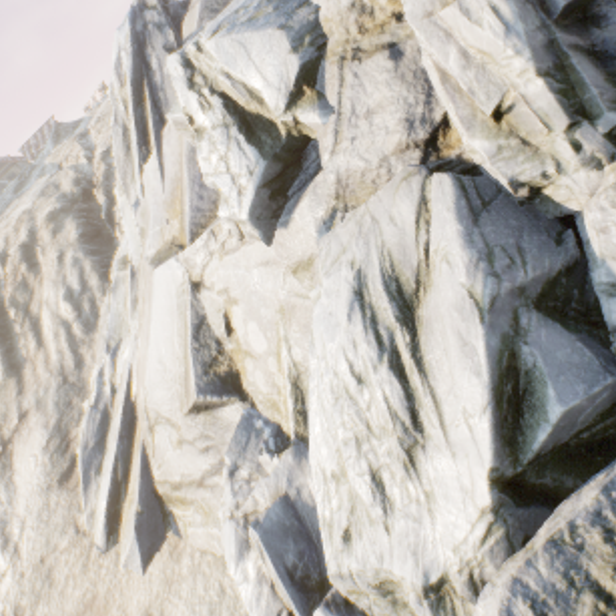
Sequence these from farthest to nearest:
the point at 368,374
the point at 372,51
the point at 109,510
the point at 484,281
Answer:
the point at 109,510 → the point at 372,51 → the point at 368,374 → the point at 484,281

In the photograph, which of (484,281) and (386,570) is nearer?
(484,281)

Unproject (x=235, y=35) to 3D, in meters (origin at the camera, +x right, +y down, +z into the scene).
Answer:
(-1.52, -5.77, 12.78)

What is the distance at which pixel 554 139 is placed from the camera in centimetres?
741

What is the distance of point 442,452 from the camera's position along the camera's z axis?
8246 millimetres

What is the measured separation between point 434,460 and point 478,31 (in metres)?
5.31

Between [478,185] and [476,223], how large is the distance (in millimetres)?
772

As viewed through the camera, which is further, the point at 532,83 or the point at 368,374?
the point at 368,374

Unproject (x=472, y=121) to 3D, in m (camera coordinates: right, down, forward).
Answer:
(2.18, -2.50, 8.21)

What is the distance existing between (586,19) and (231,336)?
1033cm

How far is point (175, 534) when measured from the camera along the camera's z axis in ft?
58.7

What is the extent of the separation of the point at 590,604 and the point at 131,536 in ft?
49.1

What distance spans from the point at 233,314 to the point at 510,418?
8591 millimetres

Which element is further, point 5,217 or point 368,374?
point 5,217

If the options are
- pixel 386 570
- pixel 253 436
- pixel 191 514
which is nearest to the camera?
pixel 386 570

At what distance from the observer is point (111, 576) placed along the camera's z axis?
18.9 m

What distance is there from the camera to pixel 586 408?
24.1 feet

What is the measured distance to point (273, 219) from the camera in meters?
13.4

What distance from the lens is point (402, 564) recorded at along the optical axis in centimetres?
858

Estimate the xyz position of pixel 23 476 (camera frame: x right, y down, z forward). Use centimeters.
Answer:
(-1046, 594, 2498)

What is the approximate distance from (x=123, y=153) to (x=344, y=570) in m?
16.3

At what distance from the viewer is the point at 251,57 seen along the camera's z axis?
12565 mm

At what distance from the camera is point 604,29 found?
720cm
